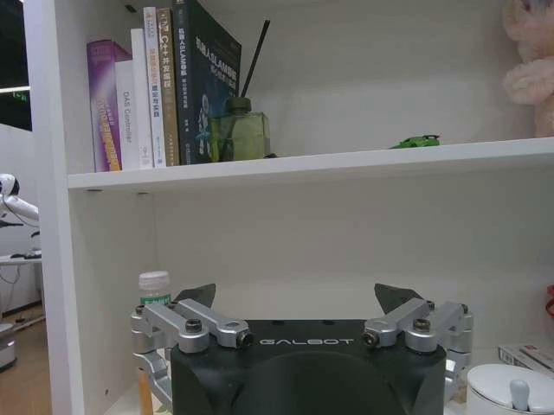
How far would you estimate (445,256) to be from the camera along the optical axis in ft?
2.048

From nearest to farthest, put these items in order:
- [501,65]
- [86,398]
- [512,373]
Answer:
[512,373] → [86,398] → [501,65]

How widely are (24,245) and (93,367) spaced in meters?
3.959

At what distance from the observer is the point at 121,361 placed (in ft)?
1.785

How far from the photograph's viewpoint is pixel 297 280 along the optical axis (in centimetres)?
65.5

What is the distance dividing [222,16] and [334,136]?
1.054 ft

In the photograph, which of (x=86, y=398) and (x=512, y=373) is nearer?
(x=512, y=373)

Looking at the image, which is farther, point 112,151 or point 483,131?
point 483,131

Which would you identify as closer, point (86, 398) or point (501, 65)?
point (86, 398)

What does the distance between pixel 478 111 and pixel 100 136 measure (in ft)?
2.099

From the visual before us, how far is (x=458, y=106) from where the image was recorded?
615mm

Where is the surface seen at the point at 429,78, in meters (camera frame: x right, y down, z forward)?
(0.280, -0.246, 0.619)

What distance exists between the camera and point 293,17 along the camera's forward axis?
2.112 ft

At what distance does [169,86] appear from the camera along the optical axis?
48.3 cm

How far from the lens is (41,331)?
301.8 cm

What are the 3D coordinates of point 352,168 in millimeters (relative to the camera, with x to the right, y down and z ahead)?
(93, -54, 418)

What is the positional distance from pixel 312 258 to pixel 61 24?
0.531m

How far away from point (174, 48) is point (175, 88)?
58mm

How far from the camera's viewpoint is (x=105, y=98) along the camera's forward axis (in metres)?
0.502

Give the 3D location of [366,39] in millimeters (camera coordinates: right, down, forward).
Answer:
(166, -323, 630)

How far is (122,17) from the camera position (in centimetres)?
60.7

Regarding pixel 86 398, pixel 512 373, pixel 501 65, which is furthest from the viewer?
pixel 501 65

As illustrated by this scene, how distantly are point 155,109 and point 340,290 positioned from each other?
44.9 cm
